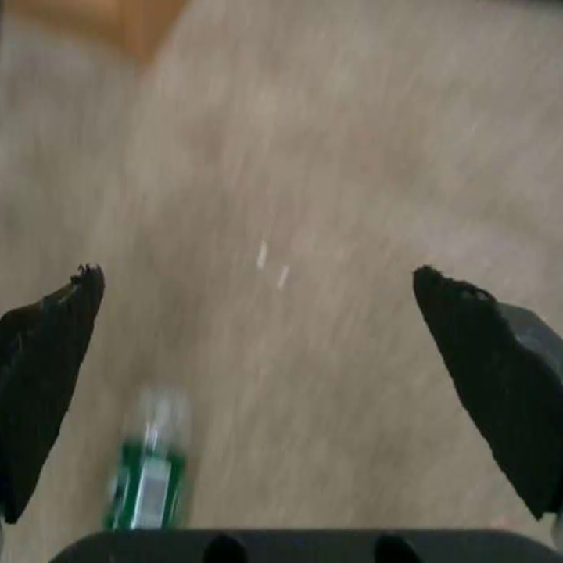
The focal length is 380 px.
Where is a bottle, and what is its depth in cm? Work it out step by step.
Position in the image: (149, 479)
Edge pixels: (119, 455), (185, 464)
Apparent size = √((185 - 119)² + (464 - 455)²) = 67 px
True size ≈ 5.2 cm
Distance = focal length × true size / apparent size = 380 × 5.2 / 67 = 29.5 cm
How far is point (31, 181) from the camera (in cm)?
48.8
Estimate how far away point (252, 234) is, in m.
0.445
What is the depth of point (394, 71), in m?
0.545
